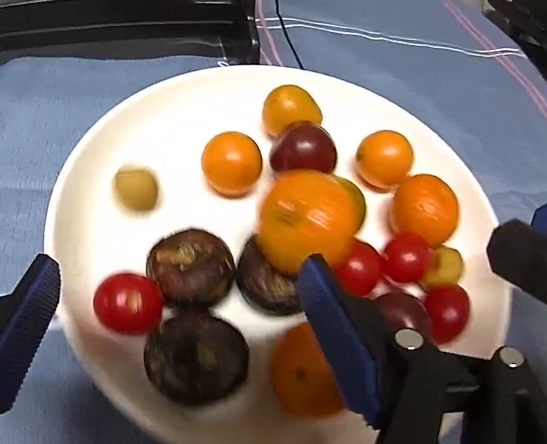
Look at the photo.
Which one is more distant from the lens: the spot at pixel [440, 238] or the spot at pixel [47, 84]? spot at pixel [47, 84]
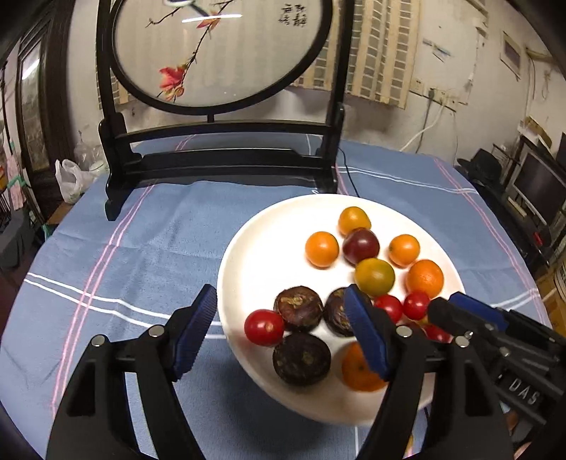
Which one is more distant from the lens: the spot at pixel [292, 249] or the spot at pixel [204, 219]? spot at pixel [204, 219]
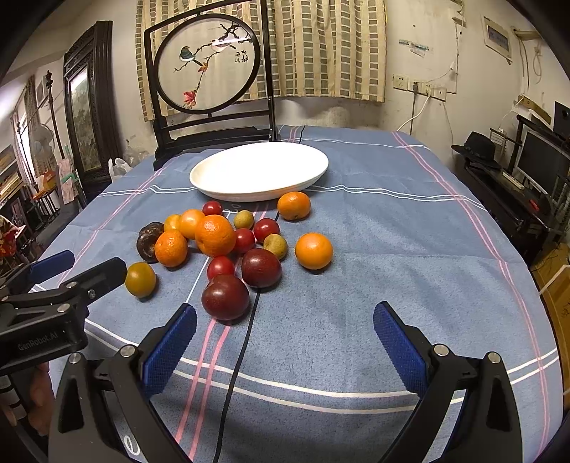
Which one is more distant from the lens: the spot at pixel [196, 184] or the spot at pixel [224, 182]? spot at pixel [224, 182]
